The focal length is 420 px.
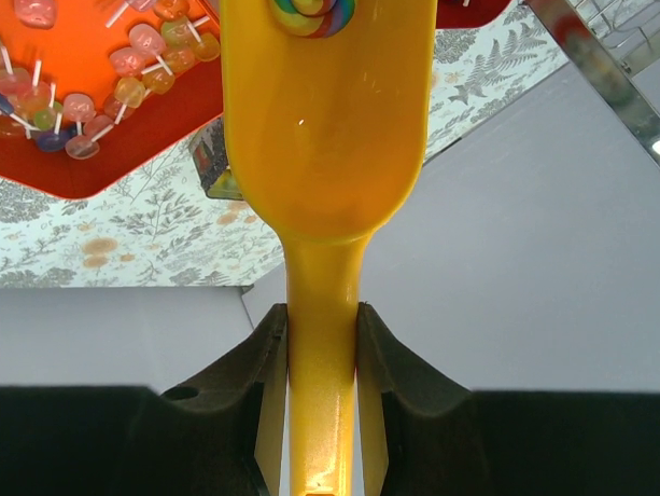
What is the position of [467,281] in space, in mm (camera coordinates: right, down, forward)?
(217, 53, 666)

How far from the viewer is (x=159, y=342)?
27.41 inches

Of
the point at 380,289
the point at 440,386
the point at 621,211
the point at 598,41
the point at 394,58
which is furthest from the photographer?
the point at 380,289

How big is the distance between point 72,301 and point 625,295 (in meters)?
0.763

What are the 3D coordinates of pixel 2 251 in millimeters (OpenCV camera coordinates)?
(-352, 4, 448)

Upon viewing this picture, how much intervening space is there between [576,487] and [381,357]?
6.0cm

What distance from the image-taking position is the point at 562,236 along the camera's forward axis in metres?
0.594

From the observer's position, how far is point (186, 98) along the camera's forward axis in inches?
12.72

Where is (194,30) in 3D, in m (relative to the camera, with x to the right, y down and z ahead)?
(-0.096, -0.153, 0.297)

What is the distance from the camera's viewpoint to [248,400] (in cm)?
6.4

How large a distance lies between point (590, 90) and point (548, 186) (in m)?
0.140

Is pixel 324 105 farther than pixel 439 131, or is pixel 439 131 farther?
pixel 439 131

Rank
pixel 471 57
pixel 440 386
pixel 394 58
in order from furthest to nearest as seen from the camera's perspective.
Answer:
pixel 471 57 > pixel 394 58 > pixel 440 386

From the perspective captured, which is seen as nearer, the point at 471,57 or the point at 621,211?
the point at 471,57

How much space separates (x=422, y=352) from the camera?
69.6 cm

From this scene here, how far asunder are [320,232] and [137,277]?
1.930 feet

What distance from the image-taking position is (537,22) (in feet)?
1.508

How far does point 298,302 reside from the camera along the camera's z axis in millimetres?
127

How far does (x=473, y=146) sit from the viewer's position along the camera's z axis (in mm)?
669

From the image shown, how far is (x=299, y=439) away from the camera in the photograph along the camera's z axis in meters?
0.135

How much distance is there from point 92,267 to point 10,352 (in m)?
0.138

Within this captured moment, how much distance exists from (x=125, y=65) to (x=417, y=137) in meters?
0.266

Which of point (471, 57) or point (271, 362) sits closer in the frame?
point (271, 362)
